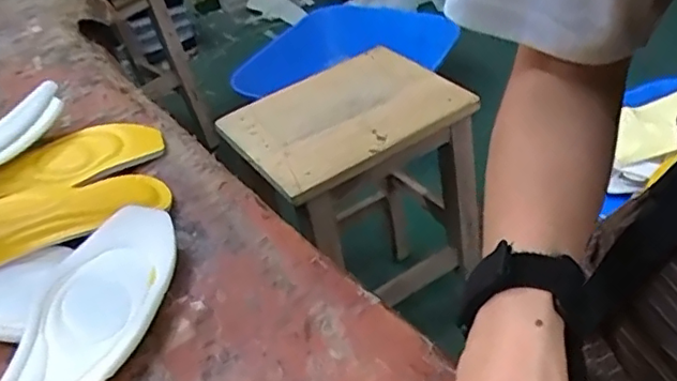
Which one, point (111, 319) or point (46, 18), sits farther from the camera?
point (46, 18)

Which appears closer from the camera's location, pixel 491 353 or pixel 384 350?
pixel 491 353

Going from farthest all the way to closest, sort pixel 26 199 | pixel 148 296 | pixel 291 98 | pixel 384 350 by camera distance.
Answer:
pixel 291 98
pixel 26 199
pixel 148 296
pixel 384 350

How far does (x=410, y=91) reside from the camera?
3.088 feet

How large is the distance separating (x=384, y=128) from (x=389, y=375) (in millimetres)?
559

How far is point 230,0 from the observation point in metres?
2.309

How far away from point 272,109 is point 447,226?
39.4cm

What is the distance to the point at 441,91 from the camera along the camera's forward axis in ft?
3.020

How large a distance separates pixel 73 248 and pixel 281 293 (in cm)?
15.3

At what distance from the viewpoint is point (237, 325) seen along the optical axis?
1.275 feet

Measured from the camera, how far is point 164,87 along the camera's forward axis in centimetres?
153.9

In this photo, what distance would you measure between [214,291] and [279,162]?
0.451 m

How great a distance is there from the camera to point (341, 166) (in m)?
0.822

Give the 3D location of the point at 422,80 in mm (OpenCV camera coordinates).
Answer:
(128, -167, 949)

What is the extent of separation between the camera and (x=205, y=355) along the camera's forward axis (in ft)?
1.230

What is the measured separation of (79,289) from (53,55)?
414mm

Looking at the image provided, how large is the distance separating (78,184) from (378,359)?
0.296 m

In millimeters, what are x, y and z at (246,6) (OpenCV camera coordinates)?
(-339, -680, 2308)

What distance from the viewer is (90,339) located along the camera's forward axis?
1.229 feet

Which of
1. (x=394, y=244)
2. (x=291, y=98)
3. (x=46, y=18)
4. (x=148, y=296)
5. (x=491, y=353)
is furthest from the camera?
(x=394, y=244)

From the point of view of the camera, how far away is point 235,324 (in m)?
0.389

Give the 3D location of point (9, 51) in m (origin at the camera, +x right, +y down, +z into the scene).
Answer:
(-0.388, -0.163, 0.734)

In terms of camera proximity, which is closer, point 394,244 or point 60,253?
point 60,253
